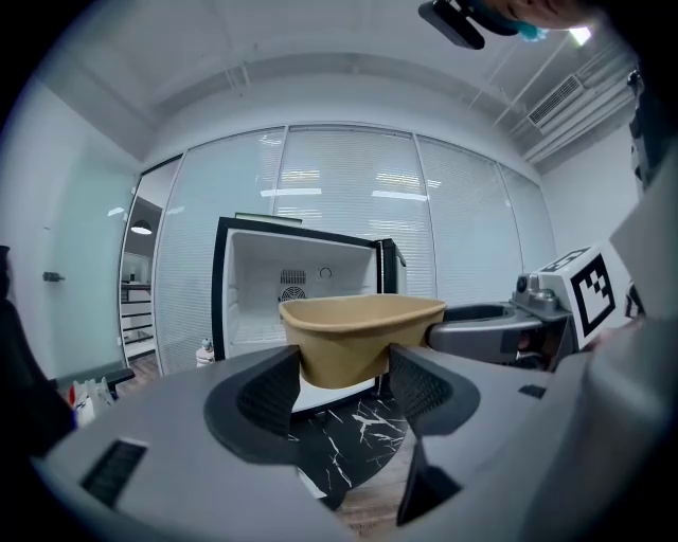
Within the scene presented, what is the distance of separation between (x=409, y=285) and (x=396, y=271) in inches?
22.66

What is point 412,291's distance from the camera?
3.084 ft

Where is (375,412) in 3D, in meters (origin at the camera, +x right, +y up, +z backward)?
(0.091, -0.387, -0.345)

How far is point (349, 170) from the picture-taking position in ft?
3.340

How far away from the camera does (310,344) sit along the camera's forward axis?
8.4 cm

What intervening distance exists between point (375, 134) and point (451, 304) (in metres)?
1.436

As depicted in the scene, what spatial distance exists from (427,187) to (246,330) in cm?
135.9

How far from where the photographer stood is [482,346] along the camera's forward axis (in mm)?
91

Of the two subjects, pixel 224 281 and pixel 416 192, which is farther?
pixel 416 192

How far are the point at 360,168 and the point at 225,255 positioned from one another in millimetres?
1089

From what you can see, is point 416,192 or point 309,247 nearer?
point 309,247

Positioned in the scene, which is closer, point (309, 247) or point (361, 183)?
point (309, 247)

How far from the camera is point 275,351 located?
77 mm

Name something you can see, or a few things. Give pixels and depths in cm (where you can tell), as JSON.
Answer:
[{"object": "tan container", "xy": [360, 330], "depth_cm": 8.3}, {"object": "black marbled slab", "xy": [356, 429]}, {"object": "fridge", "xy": [271, 287], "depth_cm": 49.7}]

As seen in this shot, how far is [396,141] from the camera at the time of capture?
1.071 m

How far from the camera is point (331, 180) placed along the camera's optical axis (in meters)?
1.003

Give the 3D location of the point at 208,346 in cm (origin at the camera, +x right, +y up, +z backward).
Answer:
(-36.1, -20.7, -33.2)

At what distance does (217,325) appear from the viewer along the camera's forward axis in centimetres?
24.9
